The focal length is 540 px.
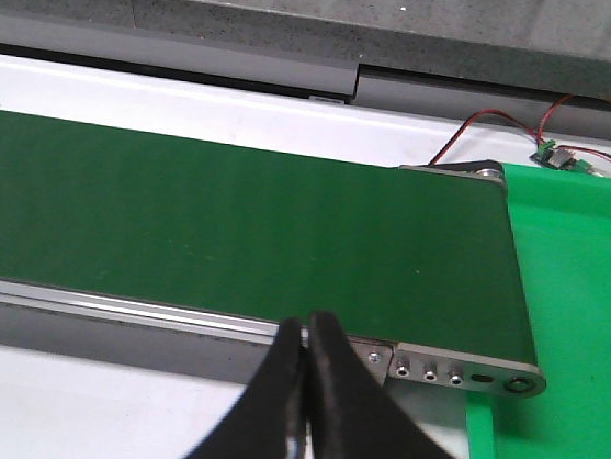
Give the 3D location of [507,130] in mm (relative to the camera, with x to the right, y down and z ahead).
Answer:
(206, -102, 553)

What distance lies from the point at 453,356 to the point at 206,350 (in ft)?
0.459

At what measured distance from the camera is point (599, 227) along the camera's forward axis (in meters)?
0.461

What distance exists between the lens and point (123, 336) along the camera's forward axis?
0.326m

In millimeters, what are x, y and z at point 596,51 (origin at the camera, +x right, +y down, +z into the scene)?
(265, -163, 493)

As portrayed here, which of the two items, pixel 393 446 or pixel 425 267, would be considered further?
pixel 425 267

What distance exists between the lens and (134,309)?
29.8 centimetres

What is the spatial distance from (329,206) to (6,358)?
224 mm

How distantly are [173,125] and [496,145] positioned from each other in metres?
0.317

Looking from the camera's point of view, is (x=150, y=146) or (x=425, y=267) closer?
(x=425, y=267)

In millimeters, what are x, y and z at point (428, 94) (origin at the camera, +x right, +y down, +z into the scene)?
(126, -138, 550)

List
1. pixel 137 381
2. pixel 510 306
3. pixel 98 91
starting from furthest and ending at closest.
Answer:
pixel 98 91 > pixel 137 381 > pixel 510 306

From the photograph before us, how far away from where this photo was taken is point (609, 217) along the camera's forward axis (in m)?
0.465

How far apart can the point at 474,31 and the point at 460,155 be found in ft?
0.378

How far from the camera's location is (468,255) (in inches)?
13.35

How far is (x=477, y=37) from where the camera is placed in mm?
493

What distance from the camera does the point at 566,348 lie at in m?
0.374

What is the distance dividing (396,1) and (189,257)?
0.363m

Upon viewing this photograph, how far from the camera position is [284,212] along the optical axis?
0.353m

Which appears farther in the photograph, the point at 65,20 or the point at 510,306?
the point at 65,20

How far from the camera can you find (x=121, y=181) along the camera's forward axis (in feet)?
1.180

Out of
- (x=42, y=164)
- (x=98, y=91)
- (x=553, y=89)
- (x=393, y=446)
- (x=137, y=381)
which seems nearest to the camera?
(x=393, y=446)

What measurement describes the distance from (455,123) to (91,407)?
16.63 inches
